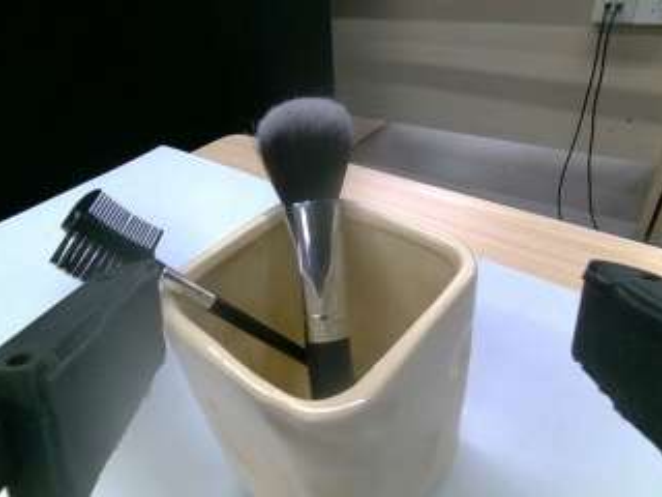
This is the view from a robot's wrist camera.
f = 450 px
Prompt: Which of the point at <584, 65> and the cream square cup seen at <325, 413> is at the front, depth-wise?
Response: The cream square cup seen at <325, 413>.

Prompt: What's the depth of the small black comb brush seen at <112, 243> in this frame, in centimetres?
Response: 11.6cm.

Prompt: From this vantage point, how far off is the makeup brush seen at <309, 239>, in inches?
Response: 6.1in.

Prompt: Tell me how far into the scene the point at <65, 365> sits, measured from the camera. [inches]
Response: 2.4in.

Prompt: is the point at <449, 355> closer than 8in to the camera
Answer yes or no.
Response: Yes.

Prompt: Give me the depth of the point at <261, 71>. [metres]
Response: 1.022m.

